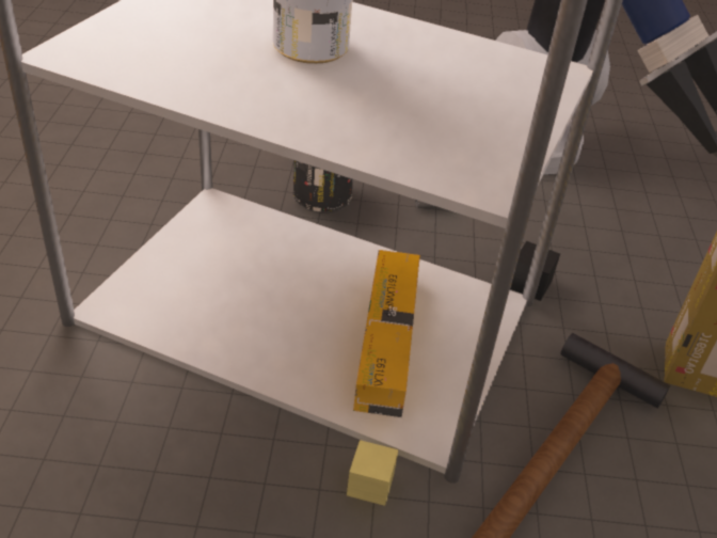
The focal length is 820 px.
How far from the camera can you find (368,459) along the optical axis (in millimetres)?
708

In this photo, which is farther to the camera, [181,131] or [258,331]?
[181,131]

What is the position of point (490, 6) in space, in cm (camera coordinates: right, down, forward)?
(25.0, -49.6, 155.3)

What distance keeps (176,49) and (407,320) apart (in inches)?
13.14

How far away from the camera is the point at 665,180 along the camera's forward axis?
1.144m

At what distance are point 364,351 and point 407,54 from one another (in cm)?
27.6

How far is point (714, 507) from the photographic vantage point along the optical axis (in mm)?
737

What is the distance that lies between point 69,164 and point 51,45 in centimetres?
39.5

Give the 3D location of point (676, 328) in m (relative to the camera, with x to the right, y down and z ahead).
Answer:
(0.335, 0.062, 0.856)

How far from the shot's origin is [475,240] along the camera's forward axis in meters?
1.006

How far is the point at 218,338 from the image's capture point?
0.837 m

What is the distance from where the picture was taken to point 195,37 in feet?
2.349

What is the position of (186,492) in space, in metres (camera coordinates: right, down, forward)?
(-0.147, 0.191, 0.710)

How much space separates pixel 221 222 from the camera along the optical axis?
3.214ft

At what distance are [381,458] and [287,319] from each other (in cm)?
21.3

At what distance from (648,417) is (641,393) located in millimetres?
25

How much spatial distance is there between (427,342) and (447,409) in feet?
0.294

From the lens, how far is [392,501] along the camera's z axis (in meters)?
0.718

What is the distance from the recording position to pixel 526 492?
705mm
